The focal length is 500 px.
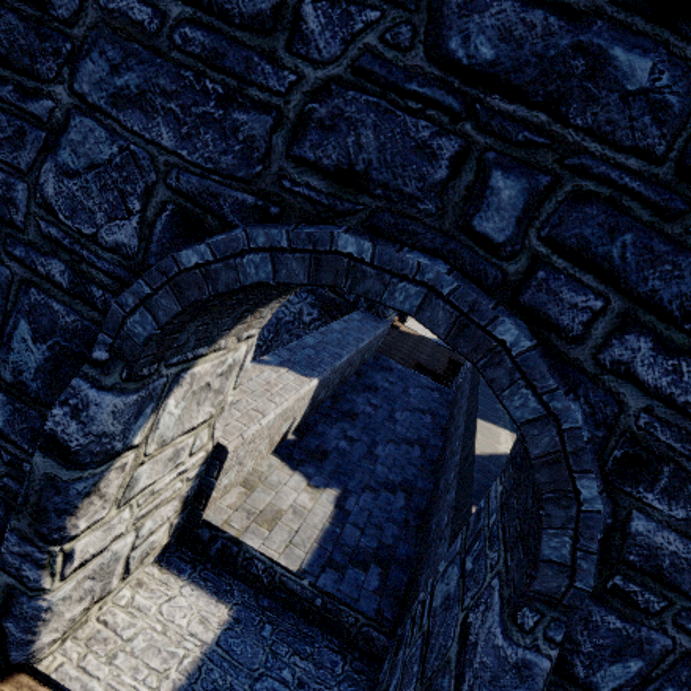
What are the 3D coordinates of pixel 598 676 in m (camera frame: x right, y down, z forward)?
(1.53, 1.99, 2.86)

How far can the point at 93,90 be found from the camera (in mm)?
3032

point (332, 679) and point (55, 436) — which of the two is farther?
point (332, 679)

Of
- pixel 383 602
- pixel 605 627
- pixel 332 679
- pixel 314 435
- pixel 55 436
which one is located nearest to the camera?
pixel 605 627

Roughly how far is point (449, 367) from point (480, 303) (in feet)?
60.3

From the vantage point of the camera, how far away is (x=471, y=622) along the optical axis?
3.41 meters

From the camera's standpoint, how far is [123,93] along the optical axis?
9.80ft

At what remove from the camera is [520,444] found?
4.22 meters

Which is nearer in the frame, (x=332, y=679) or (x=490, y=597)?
(x=490, y=597)

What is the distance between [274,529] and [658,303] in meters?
5.16

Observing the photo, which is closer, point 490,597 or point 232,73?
point 232,73

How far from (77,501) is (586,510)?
326 centimetres

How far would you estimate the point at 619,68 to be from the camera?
91.4 inches

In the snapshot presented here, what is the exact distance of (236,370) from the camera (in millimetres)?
5111

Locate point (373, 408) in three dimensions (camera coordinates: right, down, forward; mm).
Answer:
(646, 1452, 11256)

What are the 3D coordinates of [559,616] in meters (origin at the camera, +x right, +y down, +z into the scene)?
(1.23, 1.56, 2.76)

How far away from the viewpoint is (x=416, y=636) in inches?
180

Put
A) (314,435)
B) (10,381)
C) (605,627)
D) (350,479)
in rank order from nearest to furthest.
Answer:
(605,627), (10,381), (350,479), (314,435)

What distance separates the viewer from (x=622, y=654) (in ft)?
9.18

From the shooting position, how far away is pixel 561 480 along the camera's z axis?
2.62 meters

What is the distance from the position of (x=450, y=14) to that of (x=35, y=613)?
4727mm

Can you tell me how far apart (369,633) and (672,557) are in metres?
3.97

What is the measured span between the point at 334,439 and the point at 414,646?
4.83 meters
